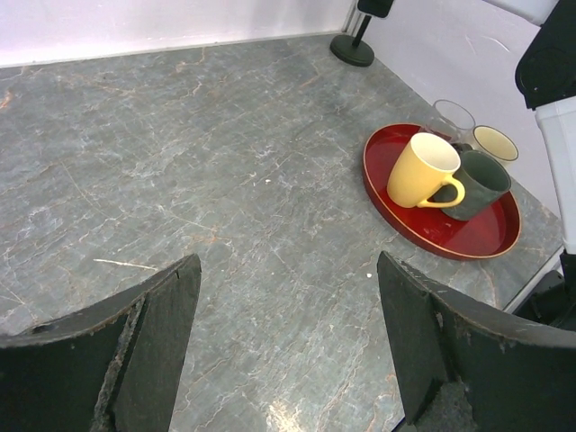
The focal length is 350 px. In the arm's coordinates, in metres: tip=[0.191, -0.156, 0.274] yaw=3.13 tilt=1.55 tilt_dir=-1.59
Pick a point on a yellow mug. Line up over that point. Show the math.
Yellow mug: pixel (420, 170)
Where the gripper would land: (224, 394)
Error right in the image ~ 0.238 m
Error up in the image ~ 0.287 m
Image right, in the arm's axes = (cos(yaw), sin(yaw)) = (cos(3.13), sin(3.13)) = (-1.000, 0.012)
Image up, in the arm's axes = (-sin(yaw), cos(yaw)) = (-0.012, -1.000)
Move = error right * image right + error up * image up = 0.238 * (-1.000, 0.012) + 0.287 * (-0.012, -1.000) = (-0.241, -0.284) m
Target = tip + move = (0.191, -0.156) + (-0.241, -0.284) = (-0.050, -0.440) m
Length of the move = sqrt((-0.241)**2 + (-0.284)**2) = 0.372 m
Lined up before moving (within 0.02 m)? 0.372 >= 0.02, so no
